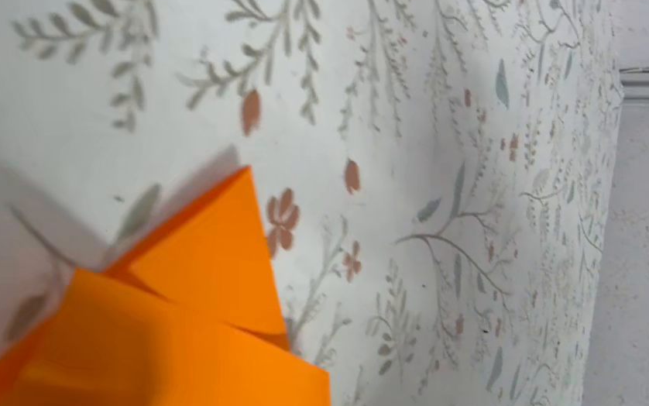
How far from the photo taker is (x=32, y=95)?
73 mm

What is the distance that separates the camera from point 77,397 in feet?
0.28

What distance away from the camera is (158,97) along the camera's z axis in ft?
0.32

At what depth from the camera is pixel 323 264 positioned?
16.3 centimetres

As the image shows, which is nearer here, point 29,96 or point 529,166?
point 29,96

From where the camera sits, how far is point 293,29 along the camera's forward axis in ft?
0.44

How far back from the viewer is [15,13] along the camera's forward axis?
0.07 metres

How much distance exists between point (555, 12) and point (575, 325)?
35.4 centimetres

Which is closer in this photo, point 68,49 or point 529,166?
point 68,49

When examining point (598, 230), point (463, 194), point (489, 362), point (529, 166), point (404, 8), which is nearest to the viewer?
point (404, 8)

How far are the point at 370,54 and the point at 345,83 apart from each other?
1.8cm

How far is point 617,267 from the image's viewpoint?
2.711 ft

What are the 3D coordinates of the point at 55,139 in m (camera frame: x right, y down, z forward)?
(-0.044, -0.010, 0.078)

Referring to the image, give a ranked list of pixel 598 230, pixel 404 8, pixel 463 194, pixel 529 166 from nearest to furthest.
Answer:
pixel 404 8, pixel 463 194, pixel 529 166, pixel 598 230

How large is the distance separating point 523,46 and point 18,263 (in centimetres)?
32.4

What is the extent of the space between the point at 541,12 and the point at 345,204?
261mm

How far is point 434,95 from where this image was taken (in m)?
0.23

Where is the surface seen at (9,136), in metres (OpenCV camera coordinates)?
(-0.048, -0.009, 0.071)

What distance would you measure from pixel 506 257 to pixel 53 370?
31.4cm

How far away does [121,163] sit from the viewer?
0.09 meters

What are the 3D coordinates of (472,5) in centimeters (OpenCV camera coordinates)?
(6.2, -8.4, 25.2)

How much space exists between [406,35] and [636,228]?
731mm
